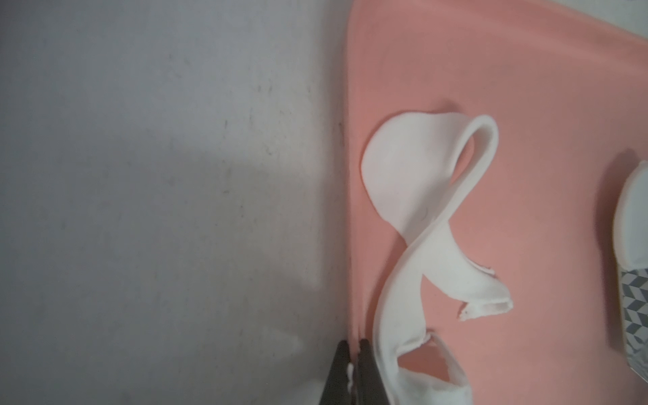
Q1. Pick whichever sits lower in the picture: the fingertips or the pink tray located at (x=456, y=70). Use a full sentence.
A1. The fingertips are lower in the picture.

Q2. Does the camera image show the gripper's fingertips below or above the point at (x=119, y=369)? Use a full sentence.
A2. The gripper's fingertips appear above the point at (x=119, y=369) in the camera image.

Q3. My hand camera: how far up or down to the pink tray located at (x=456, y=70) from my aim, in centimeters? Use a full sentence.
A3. Looking through the wrist camera, the vertical separation between the gripper's forward line and the pink tray located at (x=456, y=70) is 9.6 cm up.

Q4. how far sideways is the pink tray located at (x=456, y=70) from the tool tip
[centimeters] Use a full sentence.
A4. The arm's lateral step to align the jaws with the pink tray located at (x=456, y=70) is 5.4 cm right.

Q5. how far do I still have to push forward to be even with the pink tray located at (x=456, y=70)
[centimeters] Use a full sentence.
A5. Moving straight along its axis, the tool tip reaches the level of the pink tray located at (x=456, y=70) after 5.8 cm.

